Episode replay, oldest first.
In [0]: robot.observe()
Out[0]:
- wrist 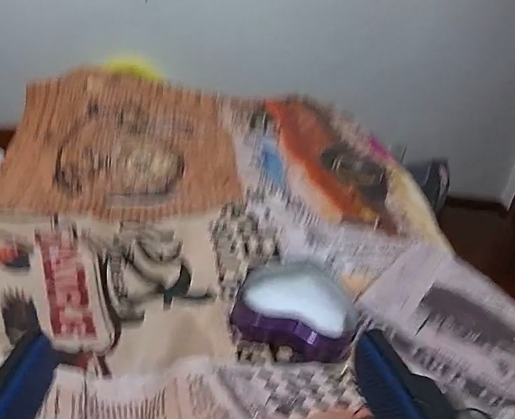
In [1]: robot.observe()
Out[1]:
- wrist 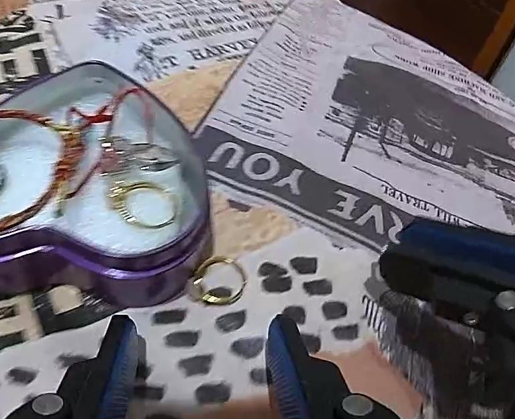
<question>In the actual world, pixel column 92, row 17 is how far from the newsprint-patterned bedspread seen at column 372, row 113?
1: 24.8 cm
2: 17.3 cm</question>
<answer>2</answer>
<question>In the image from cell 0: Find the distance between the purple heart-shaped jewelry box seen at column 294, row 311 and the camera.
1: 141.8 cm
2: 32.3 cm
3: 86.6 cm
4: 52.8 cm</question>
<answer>2</answer>
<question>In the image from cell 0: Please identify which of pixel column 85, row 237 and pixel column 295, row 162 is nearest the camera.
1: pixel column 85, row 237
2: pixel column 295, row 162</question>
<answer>1</answer>
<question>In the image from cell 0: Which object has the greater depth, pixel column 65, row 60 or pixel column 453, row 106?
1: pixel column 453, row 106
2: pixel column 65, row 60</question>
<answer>1</answer>
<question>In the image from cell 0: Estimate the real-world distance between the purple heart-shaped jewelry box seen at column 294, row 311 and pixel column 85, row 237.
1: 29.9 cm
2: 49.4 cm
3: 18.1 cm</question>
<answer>1</answer>
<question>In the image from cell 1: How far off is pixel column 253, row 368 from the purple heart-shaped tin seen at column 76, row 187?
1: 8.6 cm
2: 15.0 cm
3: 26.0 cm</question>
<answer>1</answer>
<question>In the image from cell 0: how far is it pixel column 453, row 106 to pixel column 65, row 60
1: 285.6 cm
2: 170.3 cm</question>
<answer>2</answer>
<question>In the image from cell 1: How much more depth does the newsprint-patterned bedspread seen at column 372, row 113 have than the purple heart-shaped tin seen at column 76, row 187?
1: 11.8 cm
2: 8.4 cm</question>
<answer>2</answer>
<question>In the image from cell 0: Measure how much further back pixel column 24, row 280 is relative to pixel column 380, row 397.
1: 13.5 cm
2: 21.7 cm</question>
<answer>2</answer>
